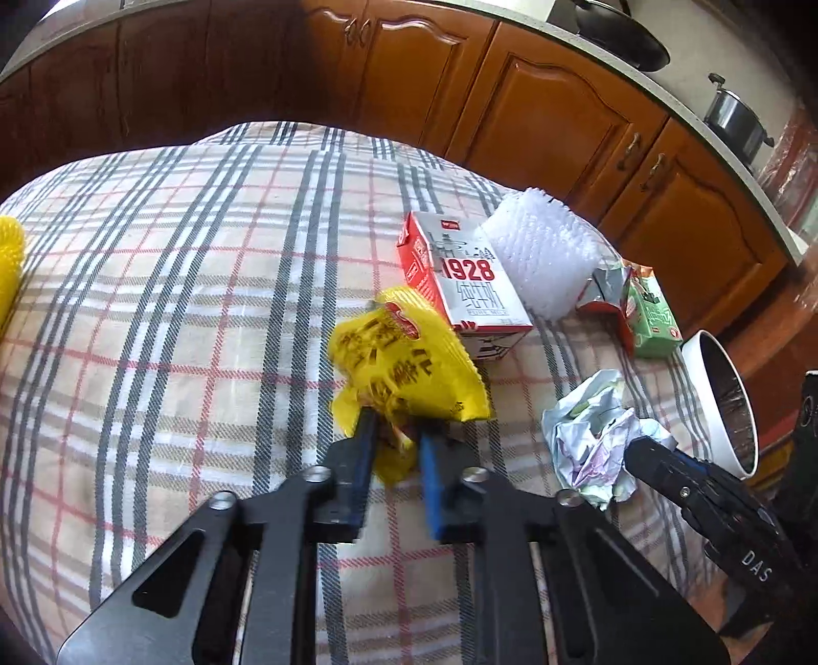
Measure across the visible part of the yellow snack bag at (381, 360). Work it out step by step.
Real span ≈ 4.6 cm
Opposite edges: (333, 366), (465, 350)
Apparent span = √((465 - 333)² + (366 - 350)²) = 133 px
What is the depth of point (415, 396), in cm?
9.7
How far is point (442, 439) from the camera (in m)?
0.09
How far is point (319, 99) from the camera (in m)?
0.92
